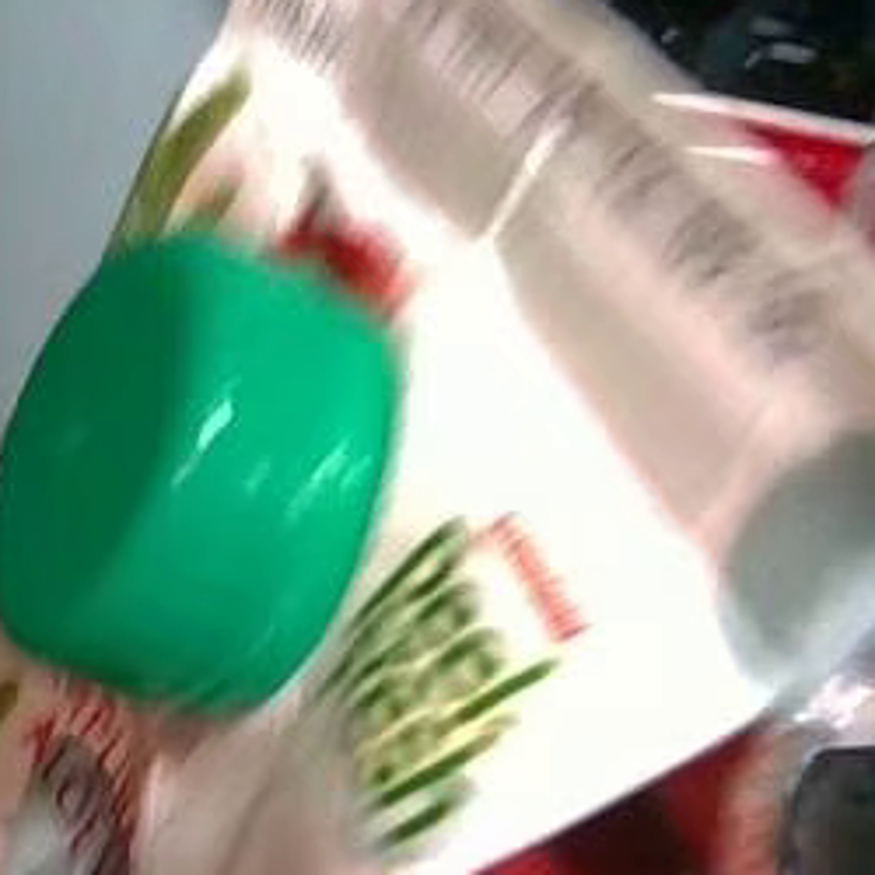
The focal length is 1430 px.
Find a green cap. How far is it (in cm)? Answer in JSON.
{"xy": [194, 470], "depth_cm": 8.8}
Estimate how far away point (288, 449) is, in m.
0.088
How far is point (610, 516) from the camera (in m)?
0.084
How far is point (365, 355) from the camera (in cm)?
8.9
